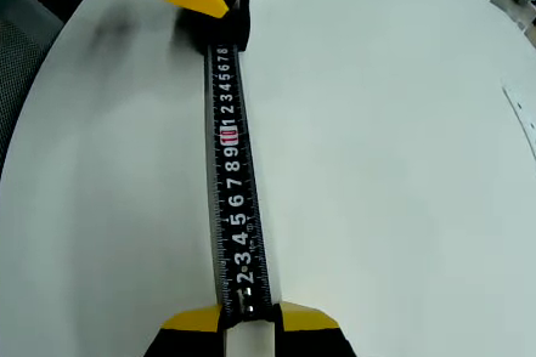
The tape measure near <238, 241> measures 23 mm across.
The camera is separated from the tape measure near <238, 241> by 126 mm.
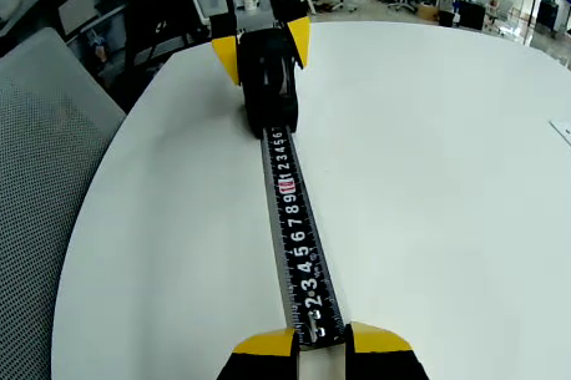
The camera is separated from the tape measure near <308, 290> by 130 mm.
